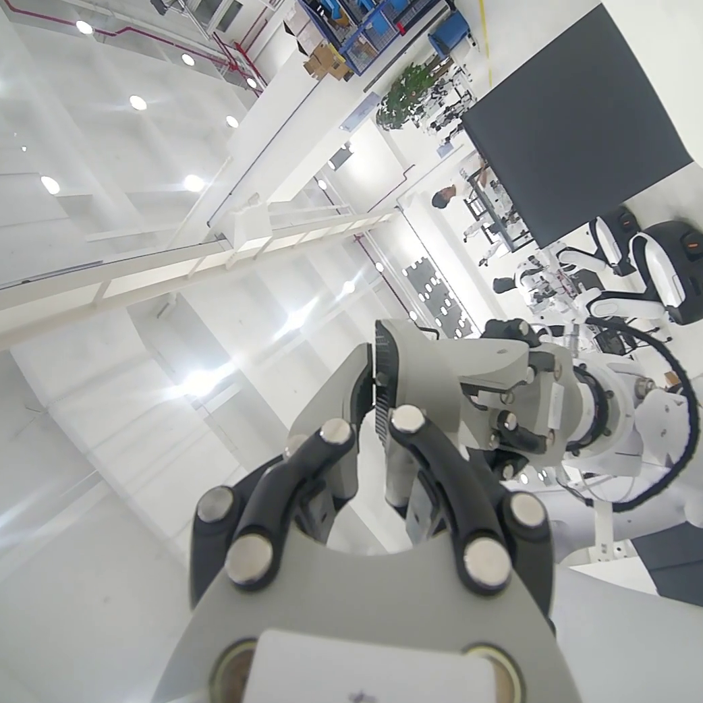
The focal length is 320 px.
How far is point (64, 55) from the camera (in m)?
3.575
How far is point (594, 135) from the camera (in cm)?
136.0
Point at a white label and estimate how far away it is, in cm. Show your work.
Location: (556, 401)
Opposite edges: (553, 430), (558, 383)
Size in the image = sqrt((558 - 553)**2 + (430 - 383)**2) = 47 px
Real size ~ 2.9 cm
Distance from the camera = focal length * real size / size in the image = 320 * 2.9 / 47 = 19.7 cm
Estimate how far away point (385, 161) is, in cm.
614.2
